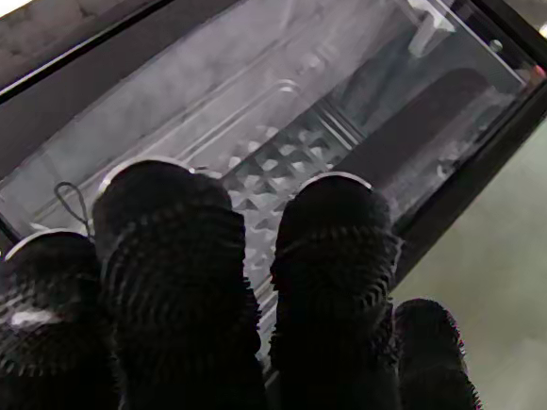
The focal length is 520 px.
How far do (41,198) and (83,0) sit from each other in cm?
9.8

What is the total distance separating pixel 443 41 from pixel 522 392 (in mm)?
512

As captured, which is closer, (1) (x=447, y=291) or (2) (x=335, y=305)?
(2) (x=335, y=305)

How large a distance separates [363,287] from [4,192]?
0.576ft

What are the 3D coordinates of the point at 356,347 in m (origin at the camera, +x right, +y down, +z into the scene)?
(0.013, 0.022, 0.079)

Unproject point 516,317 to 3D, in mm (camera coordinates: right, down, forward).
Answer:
(325, 150, 663)

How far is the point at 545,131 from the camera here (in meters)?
0.812

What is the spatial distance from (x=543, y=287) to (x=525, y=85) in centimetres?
51.9

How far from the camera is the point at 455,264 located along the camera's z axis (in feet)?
2.248

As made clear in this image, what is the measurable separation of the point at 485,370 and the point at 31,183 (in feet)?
1.923

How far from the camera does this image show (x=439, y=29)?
288 mm

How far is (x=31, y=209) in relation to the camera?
21.1 centimetres

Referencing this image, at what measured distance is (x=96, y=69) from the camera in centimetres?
22.9

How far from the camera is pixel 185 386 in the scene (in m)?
0.072

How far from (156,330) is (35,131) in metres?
0.174

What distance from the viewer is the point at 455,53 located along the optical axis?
0.288 meters

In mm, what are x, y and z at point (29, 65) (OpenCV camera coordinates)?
(-97, -57, 217)

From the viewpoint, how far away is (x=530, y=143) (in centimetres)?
79.4

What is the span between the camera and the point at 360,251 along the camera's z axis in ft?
0.251

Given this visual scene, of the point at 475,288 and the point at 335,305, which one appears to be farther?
the point at 475,288
